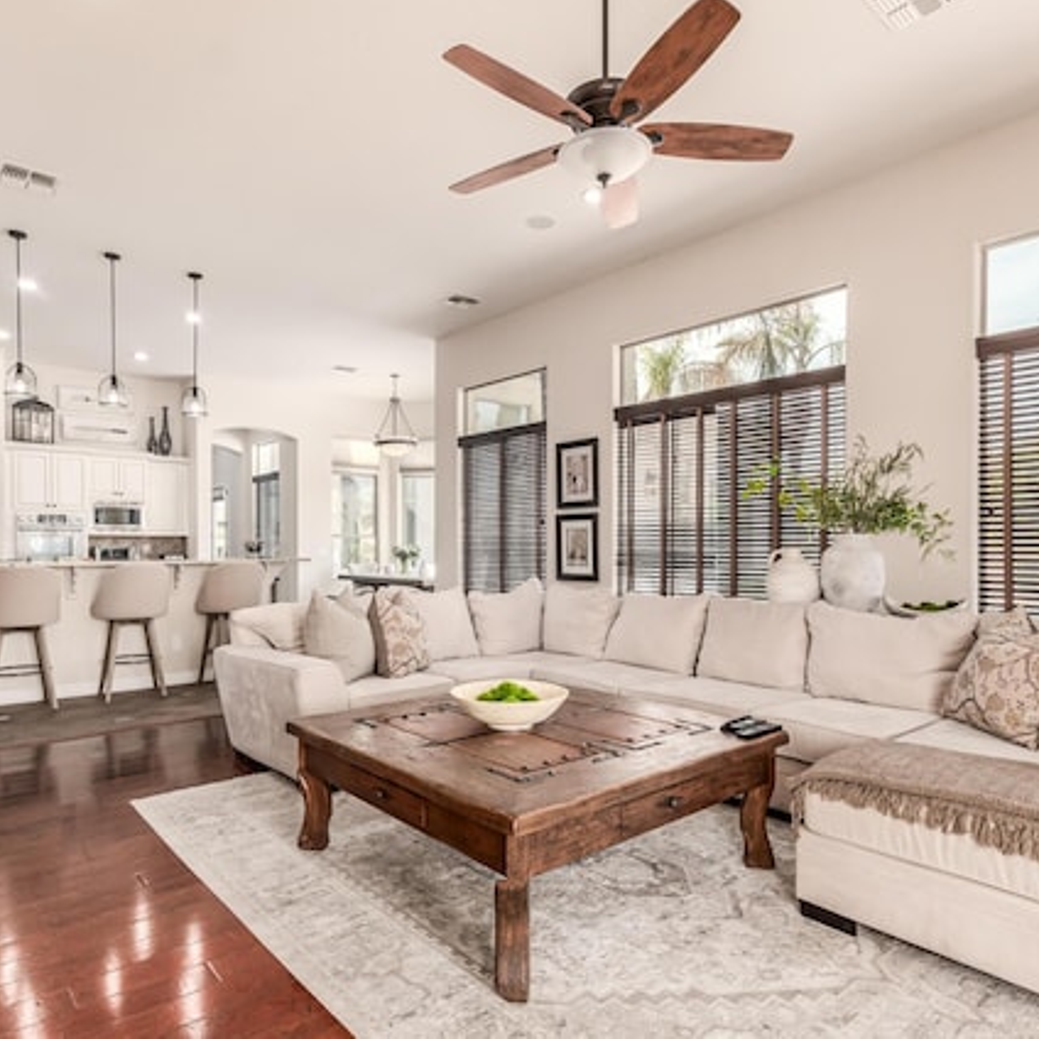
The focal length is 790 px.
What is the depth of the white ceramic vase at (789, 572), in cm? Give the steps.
Endpoints: (792, 547), (792, 603)
Actual size ≈ 28.5 cm
Size in pixels = 603 - 547 = 56 px
Depth = focal length · actual size / size in pixels = 790 · 28.5 / 56 = 402.1 cm
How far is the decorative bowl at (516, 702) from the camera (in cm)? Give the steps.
Endpoints: (449, 694), (569, 694)
Actual size ≈ 41.0 cm
Size in pixels = 569 - 449 = 120 px
Depth = focal length · actual size / size in pixels = 790 · 41.0 / 120 = 269.9 cm
